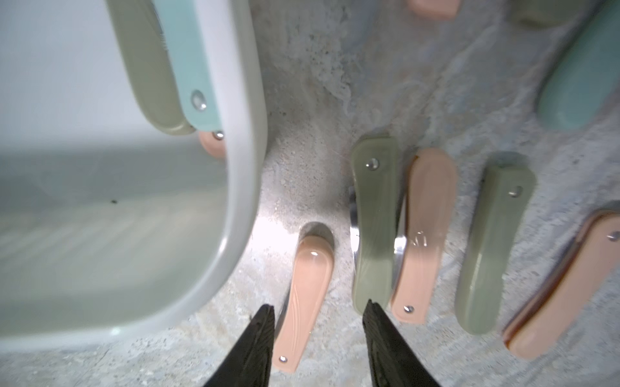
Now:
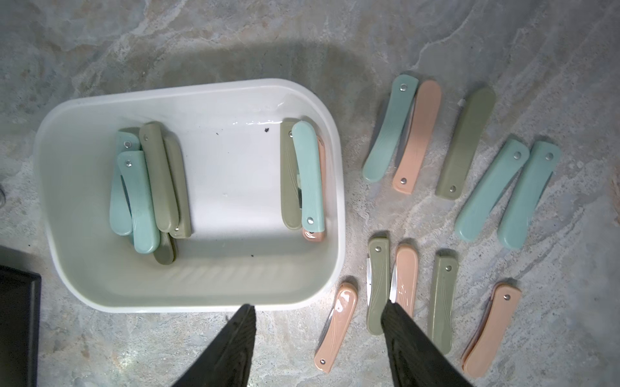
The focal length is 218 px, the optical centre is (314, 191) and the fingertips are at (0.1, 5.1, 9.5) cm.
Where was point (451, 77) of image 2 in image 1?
out of view
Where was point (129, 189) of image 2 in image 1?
out of view
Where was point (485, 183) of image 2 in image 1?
out of view
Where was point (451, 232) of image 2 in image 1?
[529, 116]
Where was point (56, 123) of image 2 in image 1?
out of view
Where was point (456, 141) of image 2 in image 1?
out of view
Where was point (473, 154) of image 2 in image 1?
out of view
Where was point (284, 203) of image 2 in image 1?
[137, 70]
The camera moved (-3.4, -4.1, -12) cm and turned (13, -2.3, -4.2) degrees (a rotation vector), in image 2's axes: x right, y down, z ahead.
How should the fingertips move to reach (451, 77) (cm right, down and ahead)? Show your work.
Same point in image 1: out of view, so can't triangulate
Depth ≈ 20.3 cm
Right of the camera ≈ 12.7 cm
Down from the camera ≈ -9.9 cm
From the fingertips = (right, down, depth) − fingertips = (12.7, -9.9, 20.3) − (0.1, 5.1, 9.5) = (12.6, -15.0, 10.8) cm
Is that point where the fingertips would close? no
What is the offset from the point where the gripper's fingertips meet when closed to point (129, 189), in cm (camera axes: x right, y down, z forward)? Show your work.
Same point in image 1: out of view, so can't triangulate
Depth ≈ 21.2 cm
Right of the camera = (x − centre x) × depth ÷ focal length = (129 − 314) × 21.2 ÷ 218 = -18.0 cm
Down from the camera = (y − centre y) × depth ÷ focal length = (189 − 191) × 21.2 ÷ 218 = -0.2 cm
From the fingertips = (right, down, depth) − fingertips = (-18.0, -0.2, 21.2) − (0.1, 5.1, 9.5) = (-18.1, -5.3, 11.7) cm
Is that point where the fingertips would close? no
